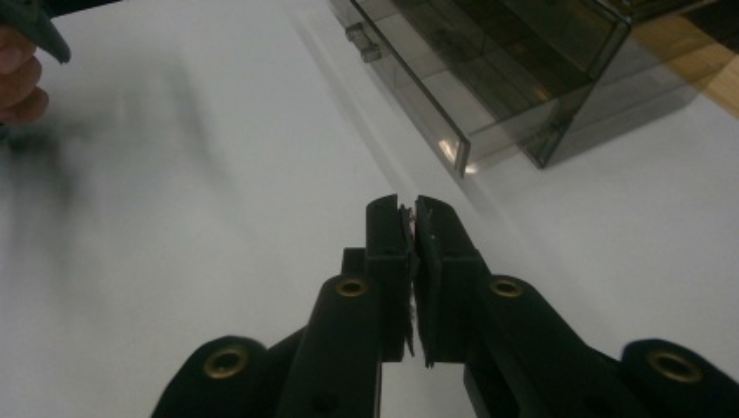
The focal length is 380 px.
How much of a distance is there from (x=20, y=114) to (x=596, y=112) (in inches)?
13.55

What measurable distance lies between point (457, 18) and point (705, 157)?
19.6cm

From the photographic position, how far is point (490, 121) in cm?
27.3

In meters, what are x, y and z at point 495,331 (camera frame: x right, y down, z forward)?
(0.021, 0.020, 0.062)

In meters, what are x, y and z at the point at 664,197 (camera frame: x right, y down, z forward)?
(0.189, -0.007, 0.240)

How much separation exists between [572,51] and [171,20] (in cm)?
33.6

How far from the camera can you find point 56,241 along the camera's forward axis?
231 millimetres

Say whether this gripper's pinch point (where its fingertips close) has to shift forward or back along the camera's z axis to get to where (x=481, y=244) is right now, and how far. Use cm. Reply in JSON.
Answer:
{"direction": "forward", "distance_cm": 11.3}

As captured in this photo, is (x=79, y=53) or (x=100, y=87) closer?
(x=100, y=87)

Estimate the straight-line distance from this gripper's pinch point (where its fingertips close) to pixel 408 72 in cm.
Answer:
13.0

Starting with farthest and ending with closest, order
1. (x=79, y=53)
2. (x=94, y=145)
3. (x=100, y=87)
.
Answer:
(x=79, y=53) → (x=100, y=87) → (x=94, y=145)

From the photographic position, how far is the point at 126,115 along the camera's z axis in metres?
0.283

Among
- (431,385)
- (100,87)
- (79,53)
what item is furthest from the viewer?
(79,53)

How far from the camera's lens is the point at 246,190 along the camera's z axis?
0.811 ft

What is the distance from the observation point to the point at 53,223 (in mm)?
237

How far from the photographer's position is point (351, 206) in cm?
24.0

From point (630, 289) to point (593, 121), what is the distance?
0.099m

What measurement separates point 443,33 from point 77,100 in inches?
11.56

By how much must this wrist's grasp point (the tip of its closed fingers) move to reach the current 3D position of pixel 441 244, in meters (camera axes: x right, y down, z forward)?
(0.007, 0.001, -0.032)

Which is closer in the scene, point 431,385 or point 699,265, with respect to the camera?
point 431,385

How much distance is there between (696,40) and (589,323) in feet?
0.523

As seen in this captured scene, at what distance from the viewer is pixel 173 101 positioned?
0.950ft

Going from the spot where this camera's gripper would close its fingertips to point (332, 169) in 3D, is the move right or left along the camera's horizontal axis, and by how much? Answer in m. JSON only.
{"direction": "left", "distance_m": 0.034}

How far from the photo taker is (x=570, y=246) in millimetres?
224

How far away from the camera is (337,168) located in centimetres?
25.5

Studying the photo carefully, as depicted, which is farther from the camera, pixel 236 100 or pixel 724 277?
pixel 236 100

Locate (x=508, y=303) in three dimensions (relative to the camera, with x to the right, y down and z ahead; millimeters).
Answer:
(25, 17, 67)
